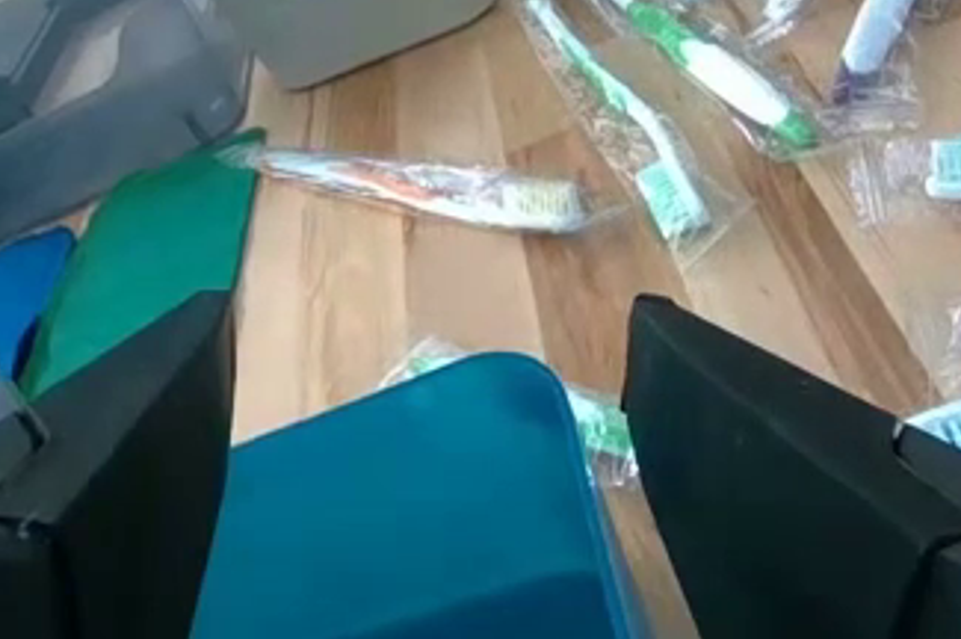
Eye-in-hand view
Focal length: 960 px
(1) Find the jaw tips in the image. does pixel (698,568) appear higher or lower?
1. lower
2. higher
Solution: 1. lower
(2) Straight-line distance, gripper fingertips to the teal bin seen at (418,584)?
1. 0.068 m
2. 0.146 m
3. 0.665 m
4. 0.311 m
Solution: 2. 0.146 m
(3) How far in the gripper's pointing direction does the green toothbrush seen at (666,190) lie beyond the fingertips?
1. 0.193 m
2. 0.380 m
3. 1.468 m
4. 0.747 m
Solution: 1. 0.193 m
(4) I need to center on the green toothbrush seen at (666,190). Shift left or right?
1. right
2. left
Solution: 1. right
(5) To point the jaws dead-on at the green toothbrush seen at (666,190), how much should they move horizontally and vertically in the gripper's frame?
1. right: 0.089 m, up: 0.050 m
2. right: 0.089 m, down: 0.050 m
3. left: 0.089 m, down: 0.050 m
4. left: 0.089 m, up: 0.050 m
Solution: 2. right: 0.089 m, down: 0.050 m
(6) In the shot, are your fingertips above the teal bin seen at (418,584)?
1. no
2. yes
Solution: 2. yes
